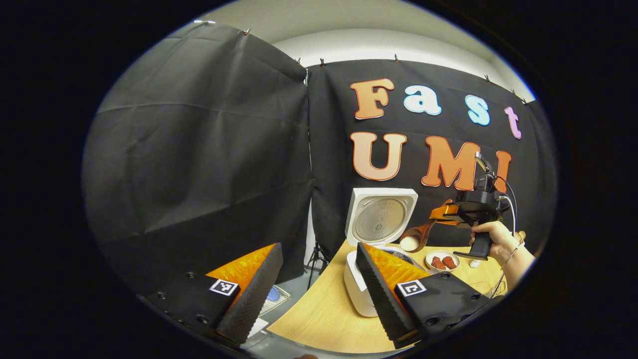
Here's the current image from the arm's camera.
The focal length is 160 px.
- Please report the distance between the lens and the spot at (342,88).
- I'd estimate 90.1 cm.
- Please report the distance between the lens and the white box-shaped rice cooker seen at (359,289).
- I'd estimate 32.2 cm.
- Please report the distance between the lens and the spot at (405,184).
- I'd estimate 80.6 cm.
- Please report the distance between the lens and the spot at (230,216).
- I'd estimate 54.9 cm.
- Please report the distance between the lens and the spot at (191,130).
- I'd estimate 38.6 cm.
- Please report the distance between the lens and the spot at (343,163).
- I'd estimate 101.8 cm.
